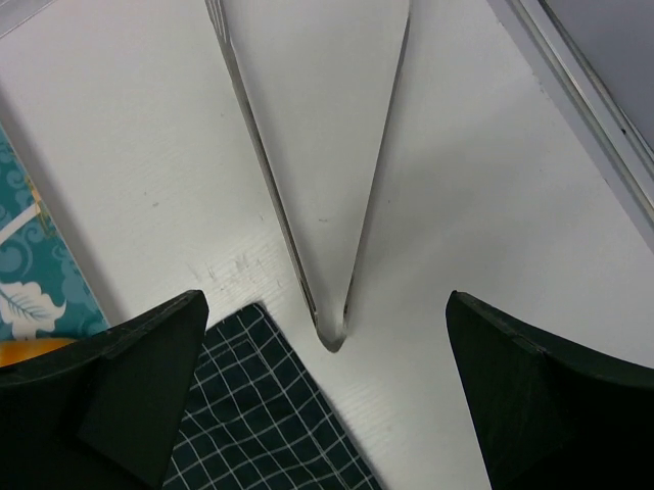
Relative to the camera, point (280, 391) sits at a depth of 11.0 inches.
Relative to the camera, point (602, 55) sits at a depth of 10.7 inches.
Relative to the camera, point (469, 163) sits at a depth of 10.9 inches.
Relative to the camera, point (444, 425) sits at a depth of 10.9 inches.
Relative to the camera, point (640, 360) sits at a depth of 10.7 inches.
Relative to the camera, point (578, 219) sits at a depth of 10.8 inches.
